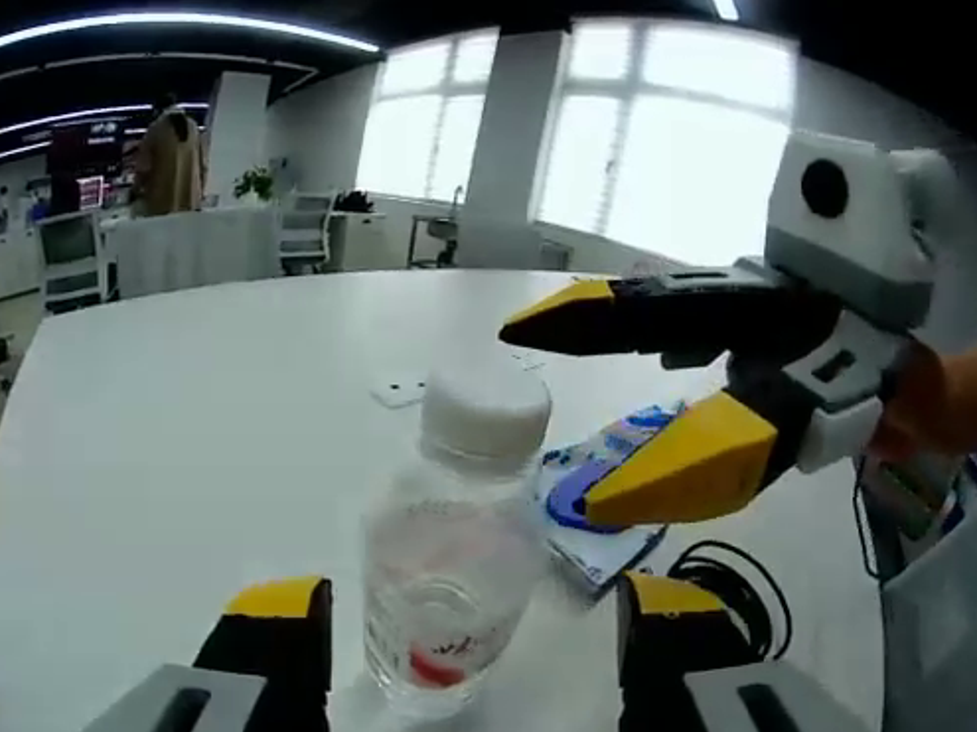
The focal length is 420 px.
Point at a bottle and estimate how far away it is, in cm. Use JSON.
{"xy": [456, 555], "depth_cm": 10.4}
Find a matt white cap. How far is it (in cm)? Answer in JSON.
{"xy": [488, 411], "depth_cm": 9.2}
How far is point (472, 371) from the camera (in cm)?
10.5
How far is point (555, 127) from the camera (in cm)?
257.1
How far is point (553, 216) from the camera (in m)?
2.805
